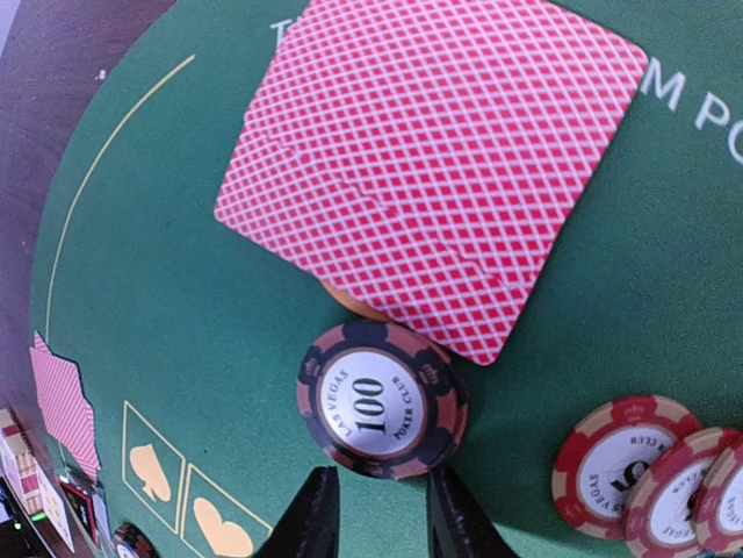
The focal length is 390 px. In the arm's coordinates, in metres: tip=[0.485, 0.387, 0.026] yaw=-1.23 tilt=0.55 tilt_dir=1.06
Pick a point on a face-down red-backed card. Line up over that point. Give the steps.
Face-down red-backed card: at (424, 142)
Going straight down, the gripper lands at: (391, 477)
Gap right in the picture ≈ 0.012 m
Gap up in the picture ≈ 0.085 m
Picture right, in the arm's axes = (cos(yaw), sin(yaw)) = (cos(-1.23), sin(-1.23)) = (0.334, -0.942)
Picture up, in the arm's axes = (-sin(yaw), cos(yaw)) = (0.942, 0.334)
Move = gap right * picture right + gap up * picture up = 0.012 * (0.334, -0.942) + 0.085 * (0.942, 0.334) = (0.084, 0.017) m
Goal = tip + move = (0.485, 0.387) + (0.084, 0.017) = (0.569, 0.404) m
Distance to move = sqrt(0.084^2 + 0.017^2) = 0.086 m
Lined up before moving (within 0.02 m)? 0.086 >= 0.02, so no
